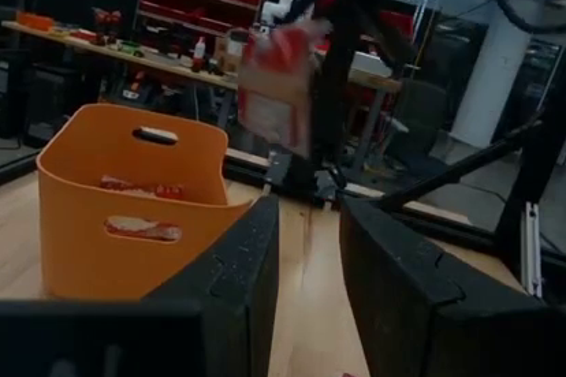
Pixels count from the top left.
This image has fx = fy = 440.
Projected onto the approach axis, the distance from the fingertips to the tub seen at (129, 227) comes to 23 cm.
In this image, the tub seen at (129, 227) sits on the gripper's left.
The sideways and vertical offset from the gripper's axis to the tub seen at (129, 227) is 13 cm to the left and 14 cm down.
